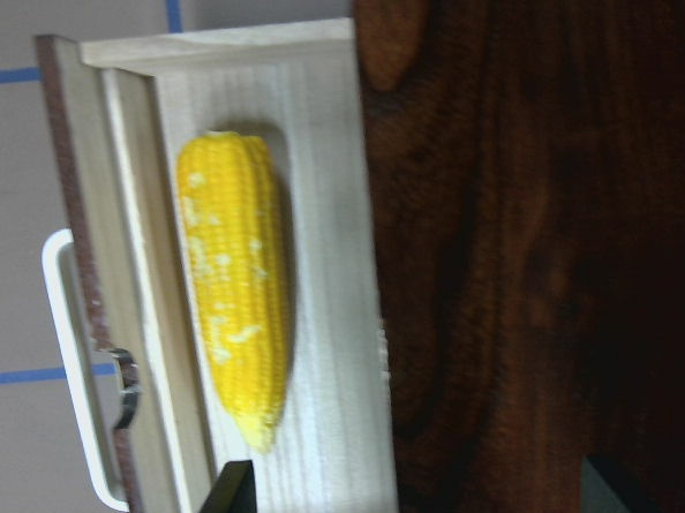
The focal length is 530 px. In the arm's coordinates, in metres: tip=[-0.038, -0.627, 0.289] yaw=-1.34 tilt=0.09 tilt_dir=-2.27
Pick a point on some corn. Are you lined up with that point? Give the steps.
Corn: pixel (226, 187)
Spot straight below the gripper: (391, 373)
Offset right in the image ~ -0.074 m
Offset up in the image ~ 0.084 m
Image right, in the arm's axes = (cos(yaw), sin(yaw)) = (cos(-1.34), sin(-1.34)) = (0.229, -0.973)
Image up, in the arm's axes = (-sin(yaw), cos(yaw)) = (0.973, 0.229)
Move = offset right * image right + offset up * image up = -0.074 * (0.229, -0.973) + 0.084 * (0.973, 0.229) = (0.065, 0.091) m
New position = tip + move = (-0.038, -0.627) + (0.065, 0.091) = (0.027, -0.536) m
Distance to move = sqrt(0.065**2 + 0.091**2) = 0.112 m
Lined up (within 0.02 m)? 0.112 >= 0.02, so no
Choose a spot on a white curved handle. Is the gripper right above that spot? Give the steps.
White curved handle: pixel (60, 273)
Spot straight below the gripper: (391, 373)
Offset right in the image ~ -0.167 m
Offset up in the image ~ 0.042 m
Image right, in the arm's axes = (cos(yaw), sin(yaw)) = (cos(-1.34), sin(-1.34)) = (0.229, -0.973)
Image up, in the arm's axes = (-sin(yaw), cos(yaw)) = (0.973, 0.229)
Move = offset right * image right + offset up * image up = -0.167 * (0.229, -0.973) + 0.042 * (0.973, 0.229) = (0.003, 0.172) m
New position = tip + move = (-0.038, -0.627) + (0.003, 0.172) = (-0.035, -0.455) m
Distance to move = sqrt(0.003**2 + 0.172**2) = 0.172 m
Lined up (within 0.02 m)? 0.172 >= 0.02, so no
